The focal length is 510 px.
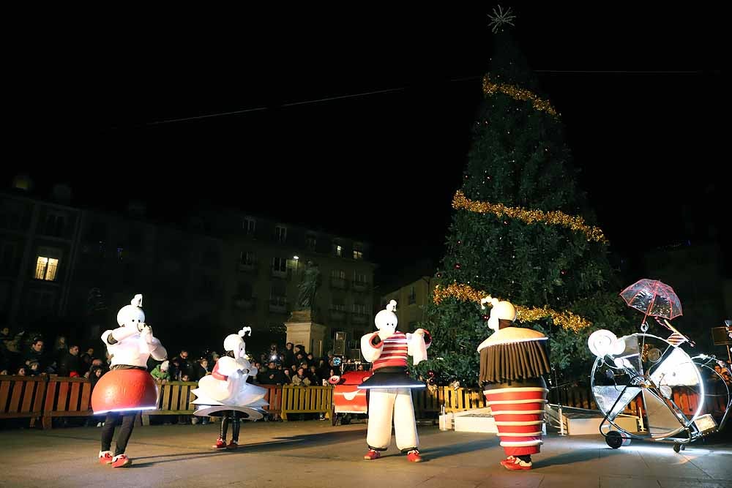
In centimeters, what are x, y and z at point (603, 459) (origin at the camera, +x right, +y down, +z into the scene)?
(302, 274, 646)

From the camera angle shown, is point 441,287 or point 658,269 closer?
point 441,287

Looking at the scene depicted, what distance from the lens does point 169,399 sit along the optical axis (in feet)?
40.6

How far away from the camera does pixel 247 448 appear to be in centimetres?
781

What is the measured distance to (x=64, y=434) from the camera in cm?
897

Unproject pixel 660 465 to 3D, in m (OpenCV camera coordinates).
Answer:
(3.40, 2.56, 5.86)

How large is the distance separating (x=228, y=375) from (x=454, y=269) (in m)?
6.54

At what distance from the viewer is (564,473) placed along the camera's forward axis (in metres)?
5.34

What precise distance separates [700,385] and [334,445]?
5342 mm

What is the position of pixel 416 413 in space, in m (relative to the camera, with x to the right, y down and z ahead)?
(1.45, 4.88, 14.63)

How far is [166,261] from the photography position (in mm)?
44375

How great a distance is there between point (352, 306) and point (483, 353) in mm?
45551

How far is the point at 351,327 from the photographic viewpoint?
50.9 m

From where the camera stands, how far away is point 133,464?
587 centimetres

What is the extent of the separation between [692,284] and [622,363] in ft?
127

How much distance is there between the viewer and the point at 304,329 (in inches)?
845

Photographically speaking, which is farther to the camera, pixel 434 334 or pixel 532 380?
pixel 434 334

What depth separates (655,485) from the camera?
15.0ft

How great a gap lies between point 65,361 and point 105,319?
107 feet

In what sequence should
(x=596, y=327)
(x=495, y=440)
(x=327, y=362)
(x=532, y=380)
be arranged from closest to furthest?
(x=532, y=380), (x=495, y=440), (x=596, y=327), (x=327, y=362)

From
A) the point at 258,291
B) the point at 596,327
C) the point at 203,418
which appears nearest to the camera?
the point at 596,327

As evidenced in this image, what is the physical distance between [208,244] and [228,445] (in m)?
40.8

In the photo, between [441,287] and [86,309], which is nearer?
[441,287]
